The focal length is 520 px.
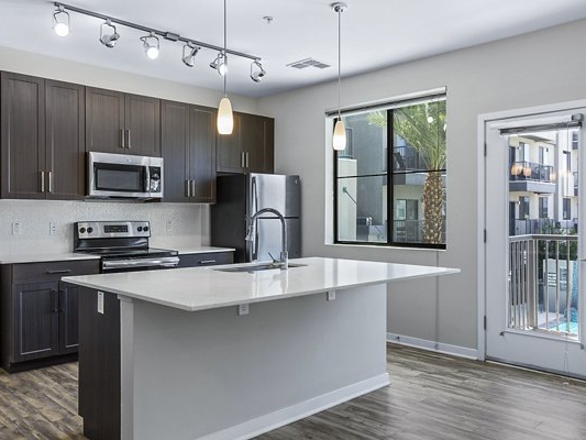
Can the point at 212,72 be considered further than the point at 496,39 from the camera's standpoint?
Yes

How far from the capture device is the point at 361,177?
548 cm

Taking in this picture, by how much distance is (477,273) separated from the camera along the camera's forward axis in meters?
4.38

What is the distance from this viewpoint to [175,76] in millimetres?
5474

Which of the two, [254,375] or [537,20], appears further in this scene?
[537,20]

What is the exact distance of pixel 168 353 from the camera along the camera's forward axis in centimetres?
258

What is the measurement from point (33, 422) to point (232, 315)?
139cm

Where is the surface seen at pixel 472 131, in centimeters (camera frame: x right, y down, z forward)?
(152, -75, 443)

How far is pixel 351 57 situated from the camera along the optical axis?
4.72 m

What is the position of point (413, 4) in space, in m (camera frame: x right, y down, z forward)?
(0.82, -1.47, 3.56)

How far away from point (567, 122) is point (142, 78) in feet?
13.2

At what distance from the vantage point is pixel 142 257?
4.78 metres

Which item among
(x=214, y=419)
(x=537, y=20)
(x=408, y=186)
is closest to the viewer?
(x=214, y=419)

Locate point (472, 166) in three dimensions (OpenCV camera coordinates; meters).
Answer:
(1.53, -0.45, 4.44)

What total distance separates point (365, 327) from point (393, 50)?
7.86 feet

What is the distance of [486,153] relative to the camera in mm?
4334

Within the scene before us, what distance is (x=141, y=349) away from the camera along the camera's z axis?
8.09 ft

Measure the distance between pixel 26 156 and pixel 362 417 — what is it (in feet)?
11.0

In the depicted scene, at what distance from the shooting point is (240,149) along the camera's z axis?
231 inches

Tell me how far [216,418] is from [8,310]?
2244 millimetres

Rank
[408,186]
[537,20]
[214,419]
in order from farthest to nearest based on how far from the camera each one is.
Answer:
[408,186], [537,20], [214,419]

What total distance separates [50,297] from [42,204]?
1.02 meters

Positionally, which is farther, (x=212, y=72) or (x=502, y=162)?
(x=212, y=72)
